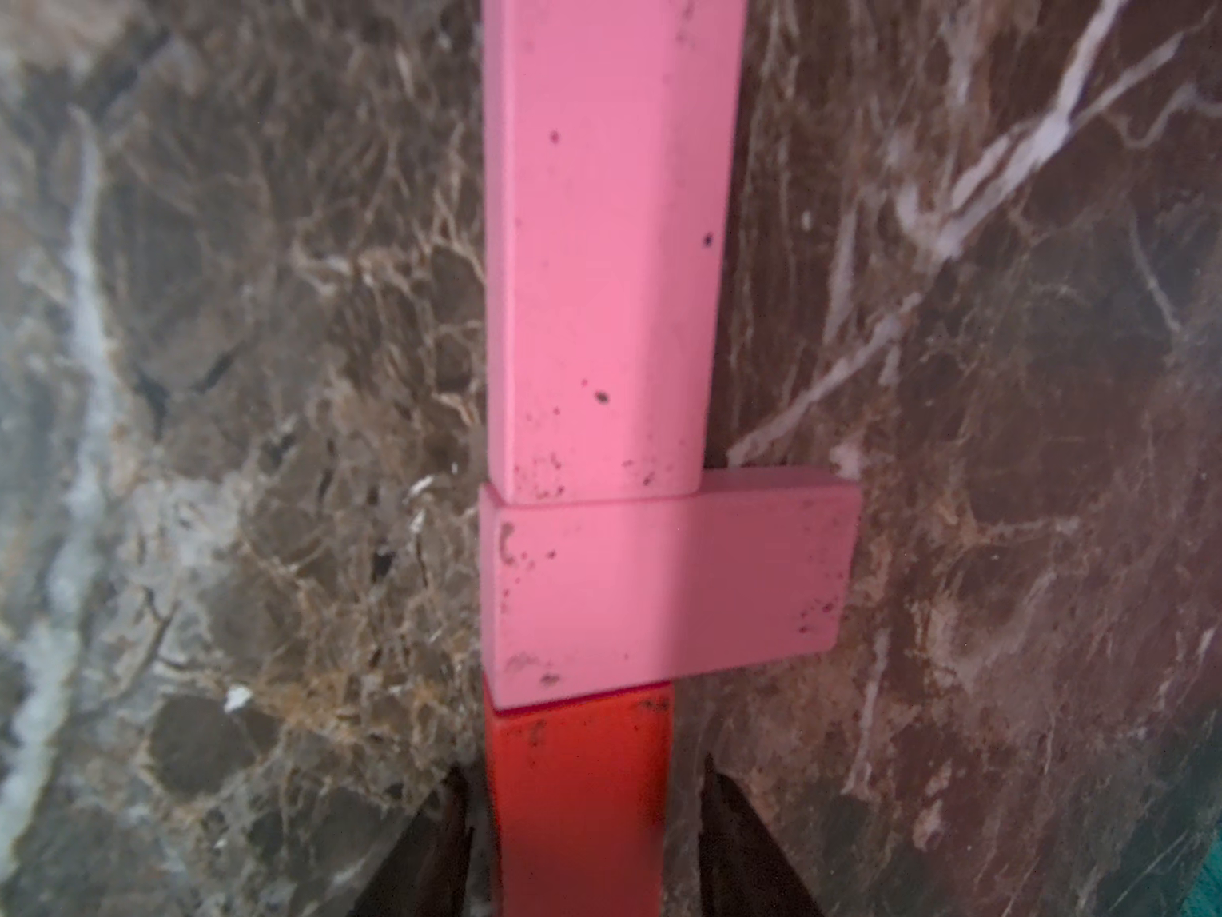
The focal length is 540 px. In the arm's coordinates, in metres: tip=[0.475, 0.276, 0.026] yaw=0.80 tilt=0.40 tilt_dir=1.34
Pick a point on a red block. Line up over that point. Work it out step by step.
Red block: at (578, 814)
Where the gripper would land: (582, 800)
Gap right in the picture ≈ -0.003 m
Gap up in the picture ≈ 0.003 m
Picture right, in the arm's axes = (cos(yaw), sin(yaw)) = (cos(0.80), sin(0.80)) = (0.697, 0.717)
Picture up, in the arm's axes = (-sin(yaw), cos(yaw)) = (-0.717, 0.697)
Move = gap right × picture right + gap up × picture up = -0.003 × (0.697, 0.717) + 0.003 × (-0.717, 0.697) = (-0.004, 0.000) m
New position = tip + move = (0.475, 0.276) + (-0.004, 0.000) = (0.471, 0.276) m
Length of the move = √((-0.004)² + 0.000²) = 0.004 m
Lined up already (within 0.02 m)? 0.004 < 0.02, so yes
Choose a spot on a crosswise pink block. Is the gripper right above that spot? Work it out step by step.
Crosswise pink block: at (665, 582)
Where the gripper would land: (582, 800)
Gap right in the picture ≈ 0.010 m
Gap up in the picture ≈ 0.041 m
Picture right, in the arm's axes = (cos(yaw), sin(yaw)) = (cos(0.80), sin(0.80)) = (0.697, 0.717)
Picture up, in the arm's axes = (-sin(yaw), cos(yaw)) = (-0.717, 0.697)
Move = gap right × picture right + gap up × picture up = 0.010 × (0.697, 0.717) + 0.041 × (-0.717, 0.697) = (-0.022, 0.036) m
New position = tip + move = (0.475, 0.276) + (-0.022, 0.036) = (0.453, 0.312) m
Length of the move = √((-0.022)² + 0.036²) = 0.042 m
Lined up (within 0.02 m)? 0.042 ≥ 0.02, so no
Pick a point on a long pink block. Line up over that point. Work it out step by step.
Long pink block: at (607, 249)
Where the gripper would land: (582, 800)
Gap right in the picture ≈ -0.001 m
Gap up in the picture ≈ 0.084 m
Picture right, in the arm's axes = (cos(yaw), sin(yaw)) = (cos(0.80), sin(0.80)) = (0.697, 0.717)
Picture up, in the arm's axes = (-sin(yaw), cos(yaw)) = (-0.717, 0.697)
Move = gap right × picture right + gap up × picture up = -0.001 × (0.697, 0.717) + 0.084 × (-0.717, 0.697) = (-0.061, 0.058) m
New position = tip + move = (0.475, 0.276) + (-0.061, 0.058) = (0.414, 0.334) m
Length of the move = √((-0.061)² + 0.058²) = 0.084 m
Lined up already (within 0.02 m)? 0.084 ≥ 0.02, so no
